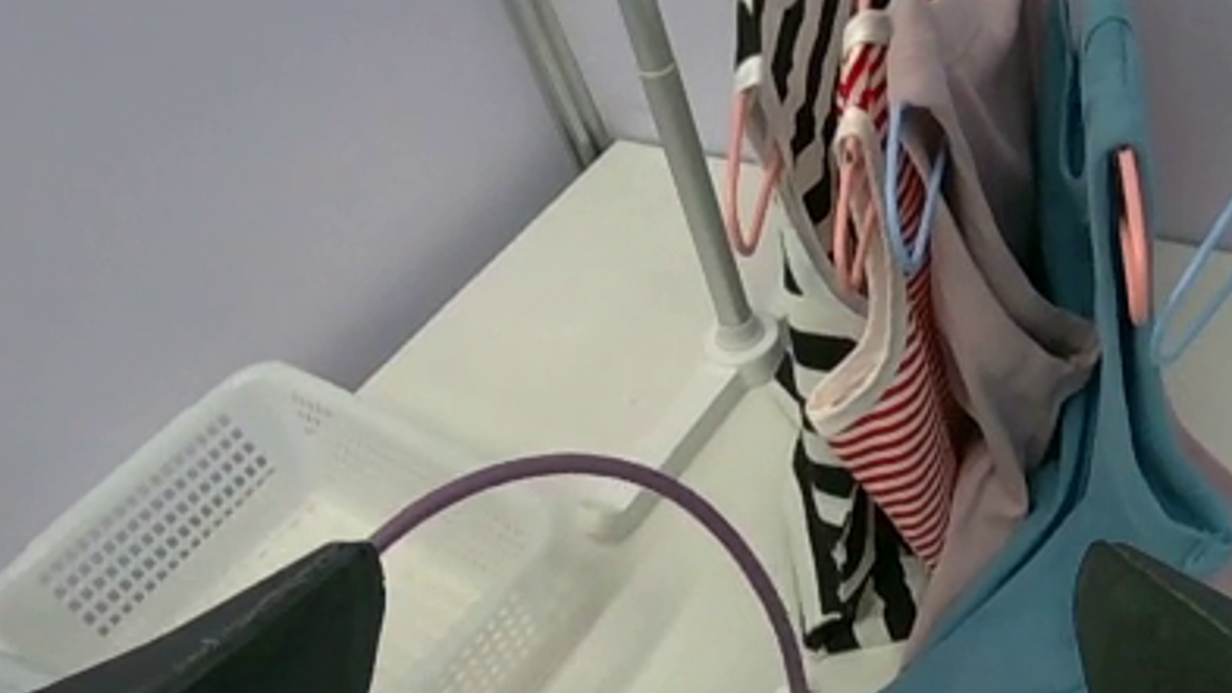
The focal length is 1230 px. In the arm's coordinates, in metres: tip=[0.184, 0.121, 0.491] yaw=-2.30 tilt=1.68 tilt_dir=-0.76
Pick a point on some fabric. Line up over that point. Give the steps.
Fabric: pixel (967, 42)
Spot straight below the gripper: below the image
Gap right in the image ≈ 0.059 m
Gap up in the image ≈ 0.364 m
Image right, in the arm's axes = (cos(yaw), sin(yaw)) = (cos(-2.30), sin(-2.30)) = (-0.666, -0.746)
Image up, in the arm's axes = (-sin(yaw), cos(yaw)) = (0.746, -0.666)
Move = gap right * image right + gap up * image up = 0.059 * (-0.666, -0.746) + 0.364 * (0.746, -0.666) = (0.232, -0.286) m
Goal = tip + move = (0.184, 0.121) + (0.232, -0.286) = (0.416, -0.165) m
Distance to move = sqrt(0.232^2 + (-0.286)^2) = 0.368 m
Lined up before the move (within 0.02 m)? 0.368 >= 0.02, so no
